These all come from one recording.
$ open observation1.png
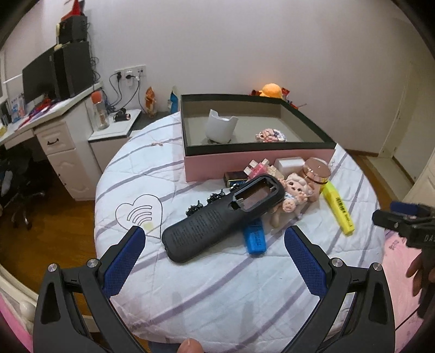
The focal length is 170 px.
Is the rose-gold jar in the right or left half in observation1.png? right
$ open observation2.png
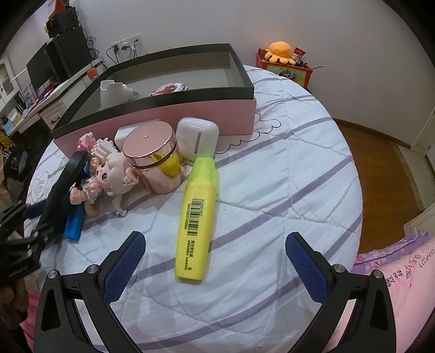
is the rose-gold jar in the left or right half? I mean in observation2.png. left
